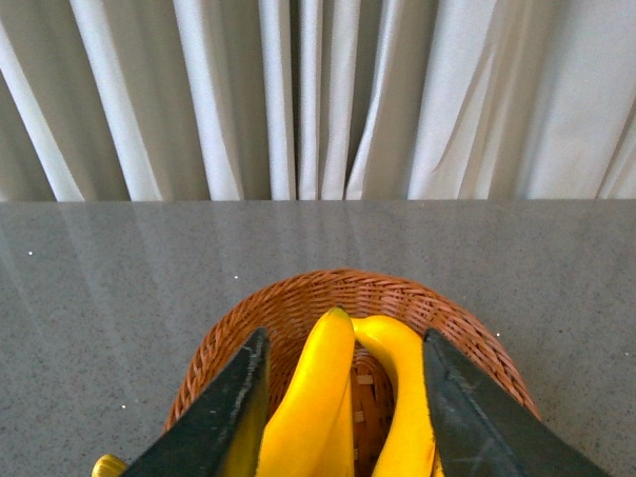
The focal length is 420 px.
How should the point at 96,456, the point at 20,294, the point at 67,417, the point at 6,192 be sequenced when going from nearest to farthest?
the point at 96,456
the point at 67,417
the point at 20,294
the point at 6,192

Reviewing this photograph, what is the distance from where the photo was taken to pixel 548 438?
6.5cm

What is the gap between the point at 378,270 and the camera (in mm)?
511

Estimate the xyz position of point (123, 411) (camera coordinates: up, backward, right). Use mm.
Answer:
(-147, -349, -165)

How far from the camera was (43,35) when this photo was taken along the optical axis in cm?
57.2

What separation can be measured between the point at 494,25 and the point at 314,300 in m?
0.389

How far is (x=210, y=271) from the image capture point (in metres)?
0.514

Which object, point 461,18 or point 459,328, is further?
point 461,18

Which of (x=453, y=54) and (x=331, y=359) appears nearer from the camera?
(x=331, y=359)

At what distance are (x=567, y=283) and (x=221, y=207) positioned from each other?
0.479 m

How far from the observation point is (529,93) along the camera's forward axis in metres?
0.596

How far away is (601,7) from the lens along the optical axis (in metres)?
0.507

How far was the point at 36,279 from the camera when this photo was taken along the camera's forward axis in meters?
0.503

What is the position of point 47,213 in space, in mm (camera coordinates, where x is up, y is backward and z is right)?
(40, -645, -422)

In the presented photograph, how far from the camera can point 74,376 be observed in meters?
0.380

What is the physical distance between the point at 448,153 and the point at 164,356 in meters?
0.459

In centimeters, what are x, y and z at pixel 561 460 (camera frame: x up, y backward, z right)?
(-3.3, -6.2, 3.6)

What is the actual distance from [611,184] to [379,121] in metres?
0.370

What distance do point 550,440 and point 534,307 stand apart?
43.4cm

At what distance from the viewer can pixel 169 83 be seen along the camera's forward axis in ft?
2.023

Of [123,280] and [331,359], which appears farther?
[123,280]

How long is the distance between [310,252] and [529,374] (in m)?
0.282

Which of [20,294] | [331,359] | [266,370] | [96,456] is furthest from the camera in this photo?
[20,294]
